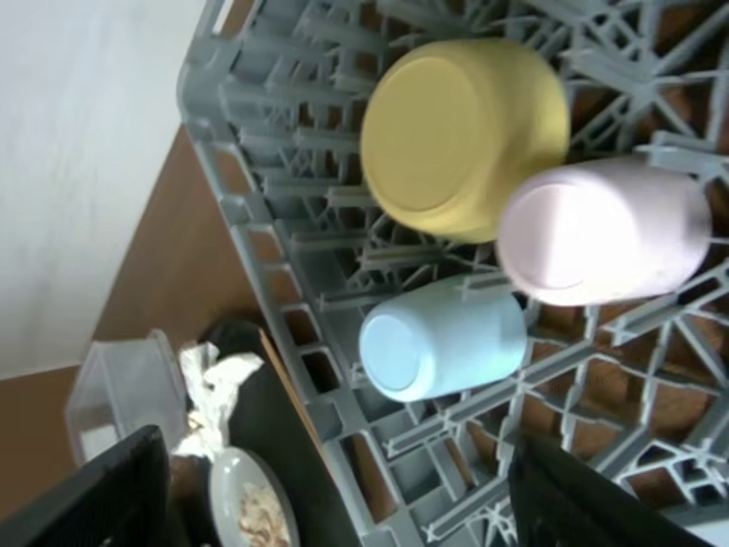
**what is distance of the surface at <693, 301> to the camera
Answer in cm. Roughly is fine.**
Roughly 26 cm.

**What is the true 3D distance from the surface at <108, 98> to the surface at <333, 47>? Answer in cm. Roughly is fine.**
Roughly 31 cm.

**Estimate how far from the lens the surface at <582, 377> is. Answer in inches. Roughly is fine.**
Roughly 12 in.

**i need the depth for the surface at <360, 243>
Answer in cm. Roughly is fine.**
Roughly 41 cm.

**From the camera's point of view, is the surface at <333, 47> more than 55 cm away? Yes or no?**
No.

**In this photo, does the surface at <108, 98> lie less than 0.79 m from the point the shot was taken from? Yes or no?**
Yes.

